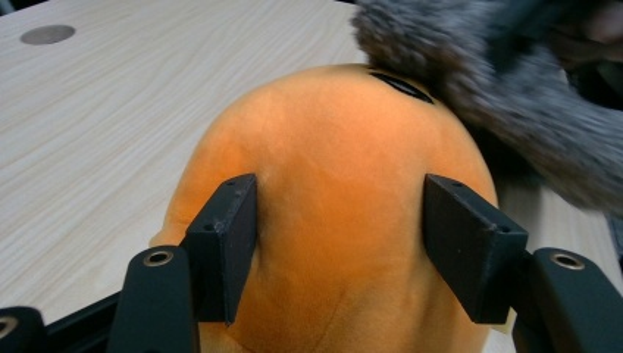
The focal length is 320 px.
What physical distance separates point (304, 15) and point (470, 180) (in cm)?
36.2

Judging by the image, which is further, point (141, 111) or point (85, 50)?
point (85, 50)

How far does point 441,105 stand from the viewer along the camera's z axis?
0.423 ft

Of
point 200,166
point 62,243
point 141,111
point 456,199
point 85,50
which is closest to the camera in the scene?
point 456,199

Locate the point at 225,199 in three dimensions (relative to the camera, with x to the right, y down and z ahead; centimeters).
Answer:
(-2.2, 0.6, 8.3)

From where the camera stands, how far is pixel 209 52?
0.33m

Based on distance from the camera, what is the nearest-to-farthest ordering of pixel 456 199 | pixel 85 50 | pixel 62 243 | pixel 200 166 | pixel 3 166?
pixel 456 199
pixel 200 166
pixel 62 243
pixel 3 166
pixel 85 50

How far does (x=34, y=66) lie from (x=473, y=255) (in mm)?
389

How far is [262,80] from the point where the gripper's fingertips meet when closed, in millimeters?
211

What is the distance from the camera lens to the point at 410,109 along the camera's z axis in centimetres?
9.8

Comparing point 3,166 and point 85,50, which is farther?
point 85,50

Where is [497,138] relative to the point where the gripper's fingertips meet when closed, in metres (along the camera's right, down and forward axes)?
(0.062, -0.022, 0.010)

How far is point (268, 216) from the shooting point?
9.7 centimetres

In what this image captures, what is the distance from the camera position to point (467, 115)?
0.379 ft

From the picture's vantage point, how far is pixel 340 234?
0.09 m

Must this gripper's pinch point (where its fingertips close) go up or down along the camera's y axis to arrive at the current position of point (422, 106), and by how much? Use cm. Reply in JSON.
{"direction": "up", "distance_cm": 3.0}

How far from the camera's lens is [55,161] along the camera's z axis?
21.7 cm

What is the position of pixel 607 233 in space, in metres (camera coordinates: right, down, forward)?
(0.182, 0.035, 0.194)

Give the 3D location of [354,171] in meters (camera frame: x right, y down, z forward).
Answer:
(0.012, -0.002, 0.092)

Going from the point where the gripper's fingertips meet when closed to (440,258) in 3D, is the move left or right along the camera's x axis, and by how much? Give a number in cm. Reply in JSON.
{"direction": "right", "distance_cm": 2.6}

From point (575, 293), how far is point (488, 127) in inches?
2.85

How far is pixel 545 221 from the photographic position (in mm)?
198

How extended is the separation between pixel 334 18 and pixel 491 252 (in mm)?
392

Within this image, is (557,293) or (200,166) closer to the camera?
(557,293)

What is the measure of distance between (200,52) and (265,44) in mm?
67

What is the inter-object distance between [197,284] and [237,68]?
27.4 centimetres

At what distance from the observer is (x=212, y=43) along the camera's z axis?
338 millimetres
